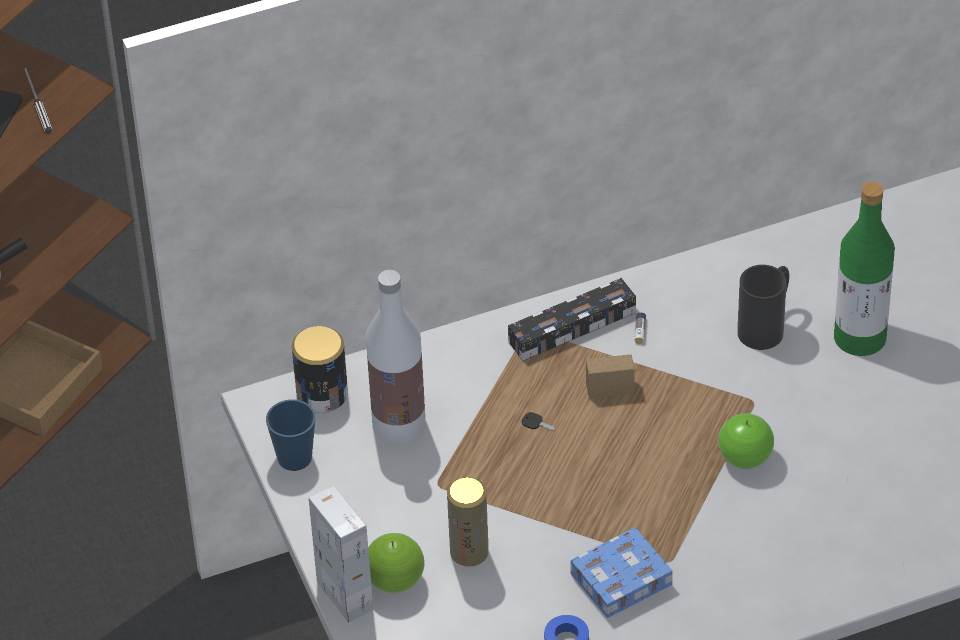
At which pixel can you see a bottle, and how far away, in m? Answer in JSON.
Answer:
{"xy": [865, 279], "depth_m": 4.679}

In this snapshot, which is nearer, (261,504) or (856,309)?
(856,309)

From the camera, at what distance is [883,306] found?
15.530 ft

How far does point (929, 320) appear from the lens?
4839 millimetres

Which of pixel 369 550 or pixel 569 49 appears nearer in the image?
pixel 369 550

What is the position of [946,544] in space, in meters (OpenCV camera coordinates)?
(0.638, 0.307, 4.556)

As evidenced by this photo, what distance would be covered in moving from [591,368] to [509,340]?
0.159m

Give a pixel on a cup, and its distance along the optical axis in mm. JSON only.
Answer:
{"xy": [292, 433], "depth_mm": 4691}

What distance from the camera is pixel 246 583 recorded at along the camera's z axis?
5466mm

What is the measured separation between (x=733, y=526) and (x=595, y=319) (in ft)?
1.356

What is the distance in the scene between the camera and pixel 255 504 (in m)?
5.394

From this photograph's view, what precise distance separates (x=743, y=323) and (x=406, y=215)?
1.911 ft

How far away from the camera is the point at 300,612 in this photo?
5423mm

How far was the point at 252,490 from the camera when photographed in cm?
536.7

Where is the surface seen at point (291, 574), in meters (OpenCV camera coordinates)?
(-0.310, 0.418, 5.477)

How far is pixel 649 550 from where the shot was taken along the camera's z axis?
4.521 metres

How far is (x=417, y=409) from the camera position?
4.671 metres

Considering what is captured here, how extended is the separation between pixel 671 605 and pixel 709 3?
99.1 cm

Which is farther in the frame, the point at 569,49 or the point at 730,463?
the point at 569,49
